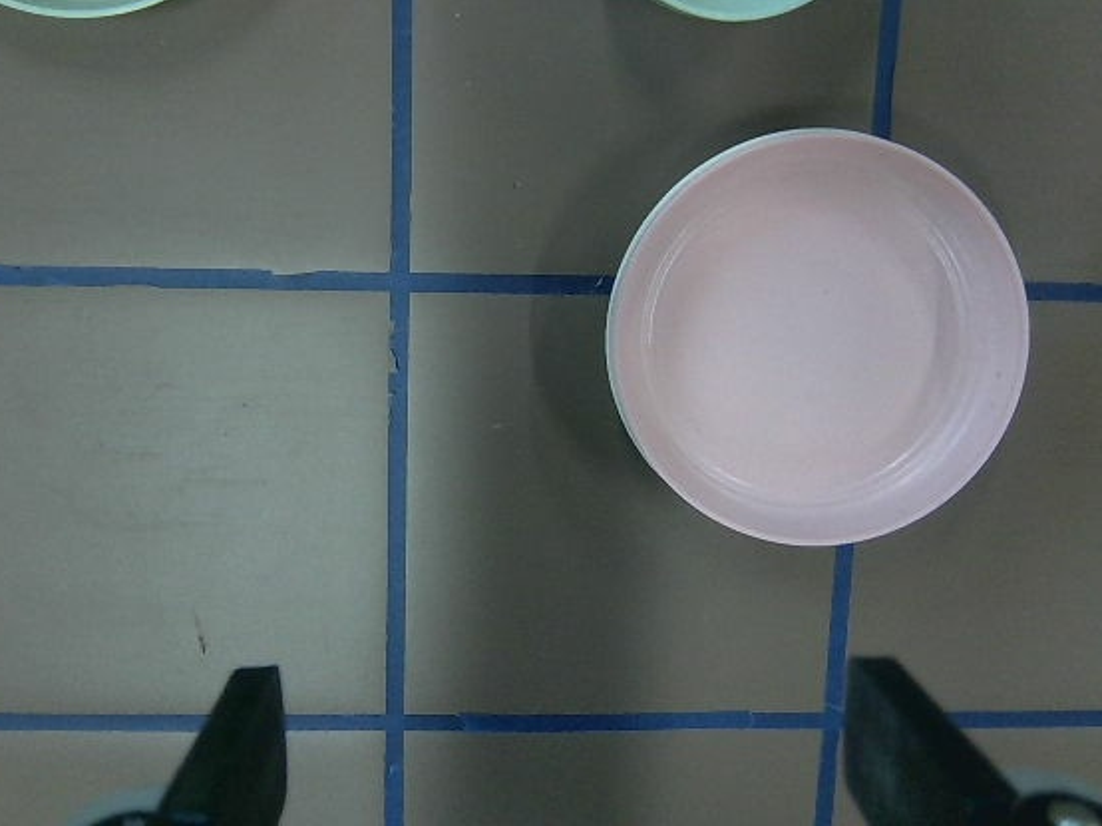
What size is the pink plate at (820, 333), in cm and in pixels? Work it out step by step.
Actual size ≈ 20.0 cm
Edge pixels: (670, 485), (965, 190)
Size in the image = sqrt((965 - 670)^2 + (485 - 190)^2) = 417 px
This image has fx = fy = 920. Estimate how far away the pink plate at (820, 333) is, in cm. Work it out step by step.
Depth = focal length * actual size / size in the image = 920 * 20.0 / 417 = 44.1 cm
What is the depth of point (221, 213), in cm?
46.1
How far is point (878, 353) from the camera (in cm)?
47.6
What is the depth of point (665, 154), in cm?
46.5
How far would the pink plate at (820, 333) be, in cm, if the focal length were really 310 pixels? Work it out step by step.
Depth = focal length * actual size / size in the image = 310 * 20.0 / 417 = 14.9 cm
